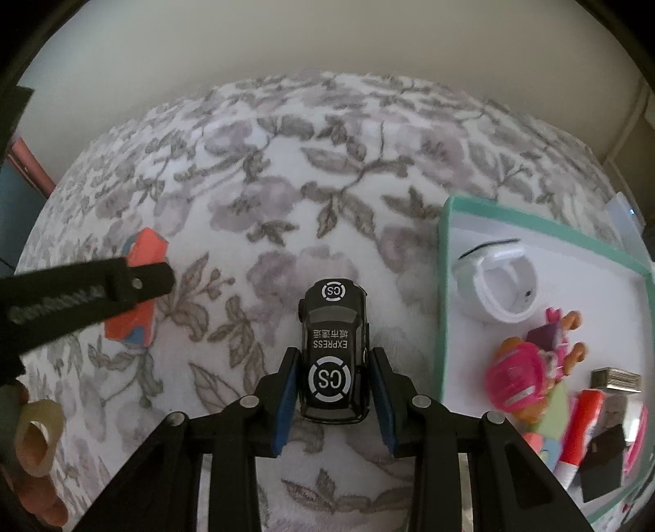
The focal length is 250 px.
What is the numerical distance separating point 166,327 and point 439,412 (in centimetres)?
17.1

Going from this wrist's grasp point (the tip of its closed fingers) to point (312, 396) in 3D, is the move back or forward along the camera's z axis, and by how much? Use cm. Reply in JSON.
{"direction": "back", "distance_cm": 3.4}

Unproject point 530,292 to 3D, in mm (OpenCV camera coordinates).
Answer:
(123, 3, 121)

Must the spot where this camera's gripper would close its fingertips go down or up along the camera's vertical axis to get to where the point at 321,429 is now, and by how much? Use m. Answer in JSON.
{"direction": "down", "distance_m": 0.039}

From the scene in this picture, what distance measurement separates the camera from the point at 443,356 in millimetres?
103

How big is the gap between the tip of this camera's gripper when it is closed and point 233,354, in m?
0.06

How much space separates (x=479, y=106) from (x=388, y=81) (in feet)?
0.42

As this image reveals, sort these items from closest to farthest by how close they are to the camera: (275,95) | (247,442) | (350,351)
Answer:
(247,442) < (350,351) < (275,95)

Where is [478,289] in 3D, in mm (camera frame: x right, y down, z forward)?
(73, 1, 111)

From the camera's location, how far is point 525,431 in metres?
0.09

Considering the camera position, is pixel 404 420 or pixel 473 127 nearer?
pixel 404 420

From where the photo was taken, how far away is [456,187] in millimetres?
172

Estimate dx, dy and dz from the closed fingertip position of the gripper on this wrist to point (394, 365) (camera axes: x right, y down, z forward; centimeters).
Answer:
(3.3, 0.5, 0.0)

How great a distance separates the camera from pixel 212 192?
19.1cm

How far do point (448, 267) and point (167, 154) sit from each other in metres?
0.33

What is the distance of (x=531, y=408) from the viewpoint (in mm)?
82

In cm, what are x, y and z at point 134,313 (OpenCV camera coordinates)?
(-10.2, 1.3, 10.1)

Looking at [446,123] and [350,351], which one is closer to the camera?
[350,351]

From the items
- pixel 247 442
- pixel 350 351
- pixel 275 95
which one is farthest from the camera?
pixel 275 95

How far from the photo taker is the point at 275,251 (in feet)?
0.53

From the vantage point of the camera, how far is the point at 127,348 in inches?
5.66

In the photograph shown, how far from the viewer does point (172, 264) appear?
0.547 feet

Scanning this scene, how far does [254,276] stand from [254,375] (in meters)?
0.06

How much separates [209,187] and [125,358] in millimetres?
162

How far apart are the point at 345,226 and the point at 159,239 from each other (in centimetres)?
11.9

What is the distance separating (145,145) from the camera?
26.1cm
